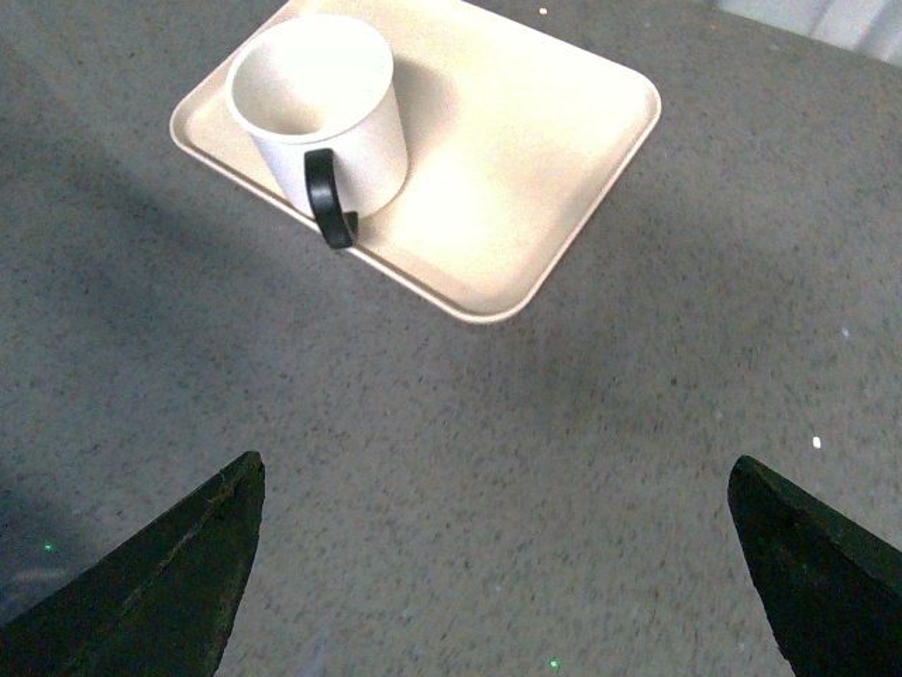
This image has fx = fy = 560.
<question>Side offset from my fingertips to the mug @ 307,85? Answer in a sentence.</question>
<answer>Relative to the jaws, the side-to-side position of the mug @ 307,85 is 0.096 m left.</answer>
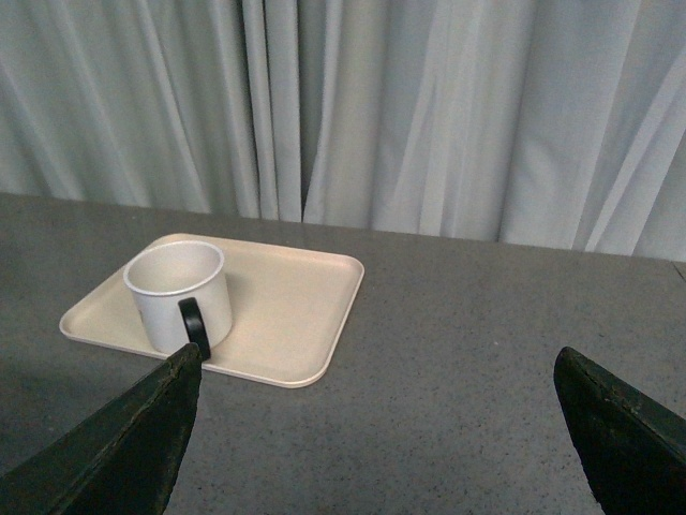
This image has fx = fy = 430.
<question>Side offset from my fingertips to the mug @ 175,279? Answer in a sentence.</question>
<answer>Relative to the jaws, the side-to-side position of the mug @ 175,279 is 0.186 m left.</answer>
